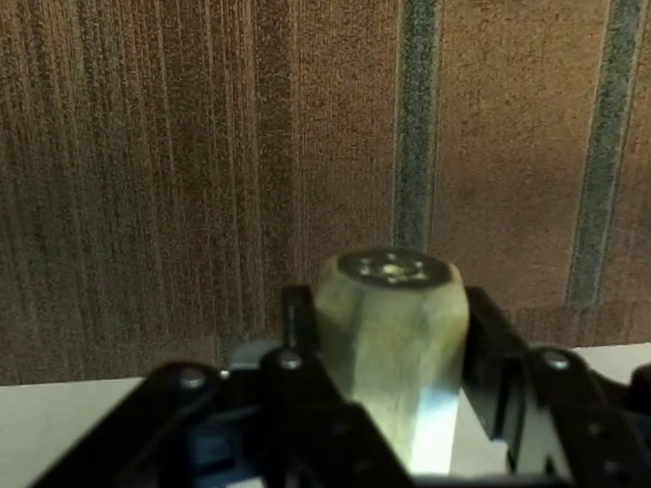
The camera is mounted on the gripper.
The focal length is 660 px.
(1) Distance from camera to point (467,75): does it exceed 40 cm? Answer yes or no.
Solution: yes
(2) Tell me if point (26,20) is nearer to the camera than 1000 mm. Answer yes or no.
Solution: yes
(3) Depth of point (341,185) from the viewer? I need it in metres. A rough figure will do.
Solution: I'd estimate 0.98 m.
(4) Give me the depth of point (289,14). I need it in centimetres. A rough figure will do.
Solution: 87 cm.
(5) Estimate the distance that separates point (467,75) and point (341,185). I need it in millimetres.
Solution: About 234 mm apart.
